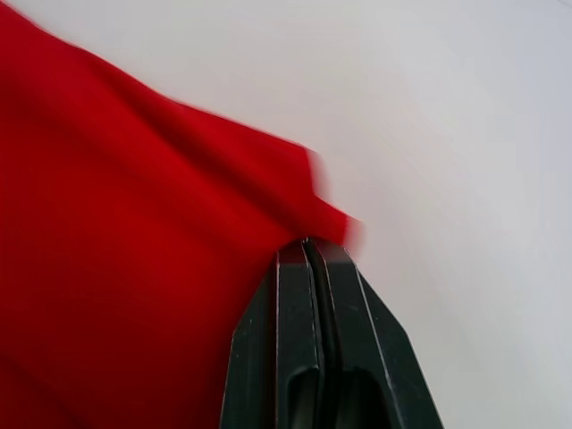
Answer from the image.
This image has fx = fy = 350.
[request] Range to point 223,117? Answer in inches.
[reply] 3.9 inches
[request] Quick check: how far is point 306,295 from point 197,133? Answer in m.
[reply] 0.056 metres
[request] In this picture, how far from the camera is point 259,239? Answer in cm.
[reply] 9.4 centimetres
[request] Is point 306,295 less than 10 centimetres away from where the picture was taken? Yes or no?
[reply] Yes
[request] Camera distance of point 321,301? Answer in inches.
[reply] 2.6 inches
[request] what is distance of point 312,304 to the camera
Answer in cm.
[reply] 6.5 centimetres
